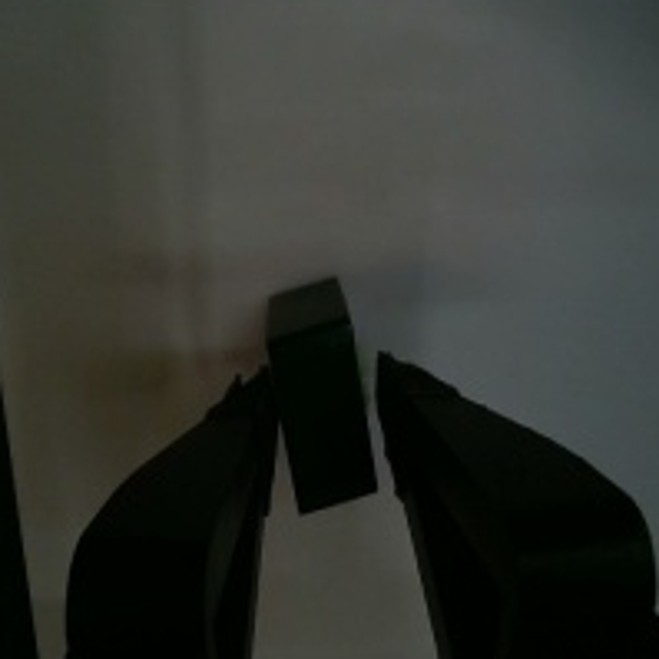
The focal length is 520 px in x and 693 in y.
Which of these two is further from the camera: point 624,110, the dark block at 319,402?
(1) point 624,110
(2) the dark block at 319,402
(1) point 624,110
The dark block at 319,402 and point 624,110: distance?
(1) 110 mm
(2) 68 mm
(1) 110 mm
What's the length of the vector from point 538,87 to point 524,478?
(1) 150 mm
(2) 65 mm
(3) 228 mm
(4) 99 mm
(4) 99 mm
Does point 538,87 or point 524,478 sit farther from the camera?
(1) point 538,87
(2) point 524,478
(1) point 538,87
how far apart point 326,375 and point 246,511
(1) 15 mm
(2) 30 mm
(3) 8 mm
(2) 30 mm
Compute the depth of point 153,71 in camera coordinates.
(1) 141 mm
(2) 68 mm
(1) 141 mm
Can you see whether point 246,511 or point 153,24 is farther from the camera?
(1) point 246,511
(2) point 153,24
(2) point 153,24
